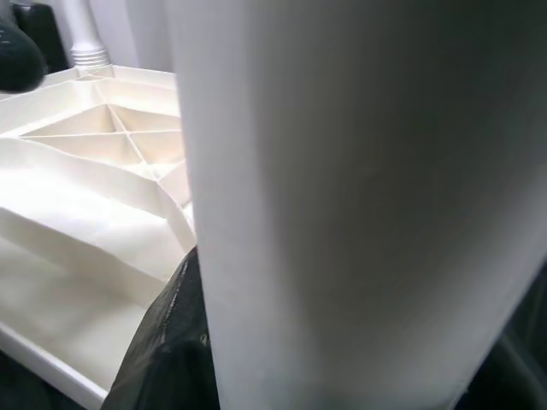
line length pixel (108, 197) to pixel (67, 311) (inches) = 4.1
pixel (67, 311) vs pixel (149, 311) nearer camera = pixel (149, 311)
measured depth of pixel (451, 223) (inches) = 2.0
pixel (486, 78) z distance from camera (inches) = 1.7
camera range to pixel (83, 79) (inches) = 17.3
